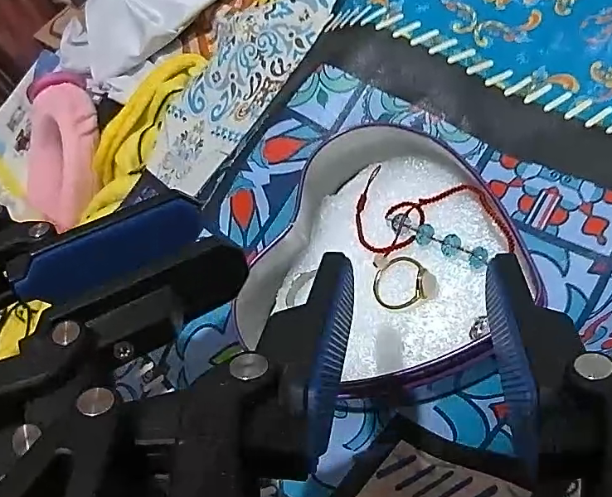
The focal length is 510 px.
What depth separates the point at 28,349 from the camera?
9.7 cm

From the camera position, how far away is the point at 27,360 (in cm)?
9.4

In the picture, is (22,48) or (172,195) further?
(22,48)

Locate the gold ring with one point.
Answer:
(402,282)

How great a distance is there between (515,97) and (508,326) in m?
0.151

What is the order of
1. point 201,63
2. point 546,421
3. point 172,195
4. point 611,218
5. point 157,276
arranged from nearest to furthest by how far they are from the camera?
point 546,421
point 157,276
point 172,195
point 611,218
point 201,63

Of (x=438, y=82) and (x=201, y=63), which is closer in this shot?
(x=438, y=82)

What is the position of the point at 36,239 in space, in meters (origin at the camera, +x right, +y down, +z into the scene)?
(-0.077, 0.001, 0.132)

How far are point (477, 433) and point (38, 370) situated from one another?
0.123 metres

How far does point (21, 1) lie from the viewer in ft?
4.399

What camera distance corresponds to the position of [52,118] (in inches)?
23.98

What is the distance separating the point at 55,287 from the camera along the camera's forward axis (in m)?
0.131

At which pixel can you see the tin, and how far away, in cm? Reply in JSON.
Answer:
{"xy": [313, 176], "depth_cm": 19.3}

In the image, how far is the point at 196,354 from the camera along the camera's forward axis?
0.206m

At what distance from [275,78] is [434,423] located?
0.213 metres

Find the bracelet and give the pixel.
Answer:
[434, 231]

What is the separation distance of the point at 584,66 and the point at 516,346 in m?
0.171

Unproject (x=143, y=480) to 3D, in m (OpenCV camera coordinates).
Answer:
(-0.029, 0.040, 0.079)

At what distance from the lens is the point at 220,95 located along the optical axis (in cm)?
32.3

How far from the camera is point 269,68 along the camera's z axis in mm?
299
